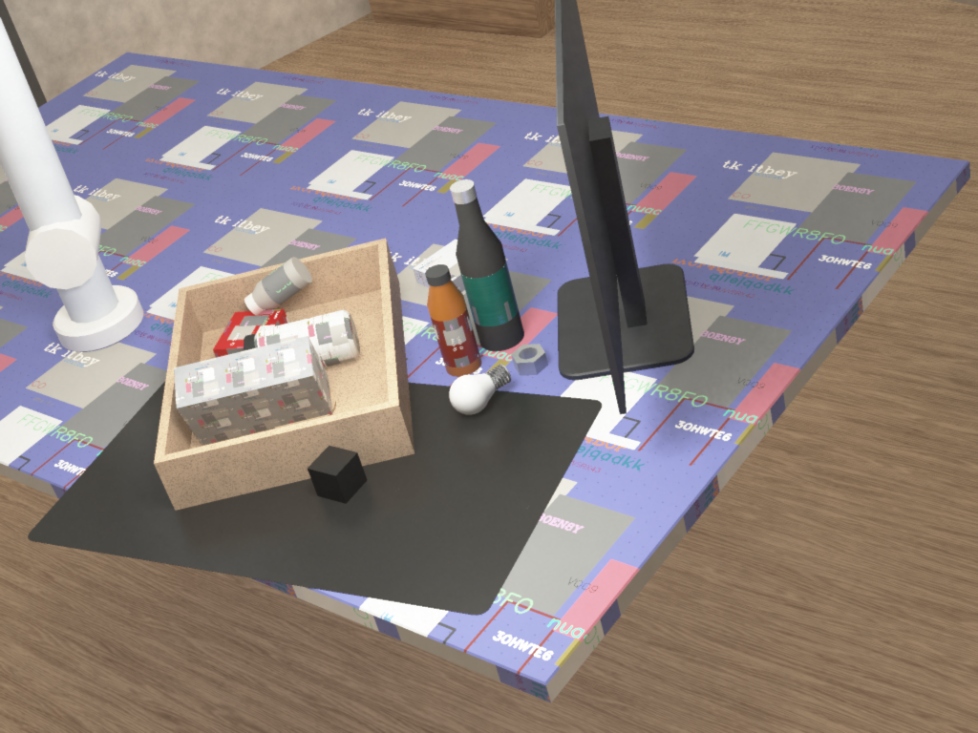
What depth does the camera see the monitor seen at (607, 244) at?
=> 1.8 metres
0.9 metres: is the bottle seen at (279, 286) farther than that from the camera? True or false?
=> true
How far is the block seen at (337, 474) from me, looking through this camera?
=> 1.8 metres
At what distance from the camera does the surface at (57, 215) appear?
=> 2.1 metres
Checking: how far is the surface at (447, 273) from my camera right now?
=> 1.9 metres
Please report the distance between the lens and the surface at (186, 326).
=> 2.1 metres
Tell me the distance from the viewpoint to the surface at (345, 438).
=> 1.8 metres
